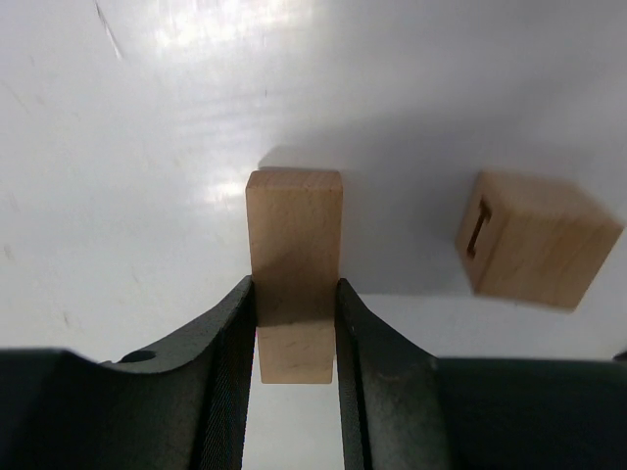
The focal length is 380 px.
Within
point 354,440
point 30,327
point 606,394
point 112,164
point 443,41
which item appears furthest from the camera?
point 30,327

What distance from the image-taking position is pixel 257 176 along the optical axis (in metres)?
0.128

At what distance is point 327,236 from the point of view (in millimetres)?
128

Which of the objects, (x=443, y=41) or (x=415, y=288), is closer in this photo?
(x=443, y=41)

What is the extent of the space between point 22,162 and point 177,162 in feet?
0.205

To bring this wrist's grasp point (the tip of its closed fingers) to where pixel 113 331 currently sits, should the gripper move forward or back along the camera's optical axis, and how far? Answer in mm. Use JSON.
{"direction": "forward", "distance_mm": 34}

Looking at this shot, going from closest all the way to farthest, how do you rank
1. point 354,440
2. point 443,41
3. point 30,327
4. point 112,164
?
point 354,440 → point 443,41 → point 112,164 → point 30,327

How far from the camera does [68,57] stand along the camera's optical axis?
4.79 inches

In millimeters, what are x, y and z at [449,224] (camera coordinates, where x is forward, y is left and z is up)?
(134, -48, 4)

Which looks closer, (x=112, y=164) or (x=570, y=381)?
(x=570, y=381)

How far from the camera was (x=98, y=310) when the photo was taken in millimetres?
178

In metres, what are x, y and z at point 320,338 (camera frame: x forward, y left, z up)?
(0.148, -0.003, -0.039)

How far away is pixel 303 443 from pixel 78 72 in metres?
0.200

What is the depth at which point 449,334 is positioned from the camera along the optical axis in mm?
158

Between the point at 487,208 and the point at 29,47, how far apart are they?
152 millimetres

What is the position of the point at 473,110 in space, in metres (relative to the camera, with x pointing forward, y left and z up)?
(0.115, -0.049, 0.038)

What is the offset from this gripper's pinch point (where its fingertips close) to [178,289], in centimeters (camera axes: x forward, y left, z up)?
(1.5, 5.1, -0.5)

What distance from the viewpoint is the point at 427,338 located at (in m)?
0.161

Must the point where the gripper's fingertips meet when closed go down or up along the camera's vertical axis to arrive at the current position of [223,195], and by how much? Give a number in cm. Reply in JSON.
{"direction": "up", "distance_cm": 3.3}

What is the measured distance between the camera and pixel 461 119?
0.381 feet

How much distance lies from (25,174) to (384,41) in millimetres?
139

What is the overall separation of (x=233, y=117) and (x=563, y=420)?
0.118 metres

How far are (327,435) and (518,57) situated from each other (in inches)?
7.48

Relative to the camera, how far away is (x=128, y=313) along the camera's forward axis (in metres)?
0.176

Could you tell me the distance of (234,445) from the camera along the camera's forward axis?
0.337 ft

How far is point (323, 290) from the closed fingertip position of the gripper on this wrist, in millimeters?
15
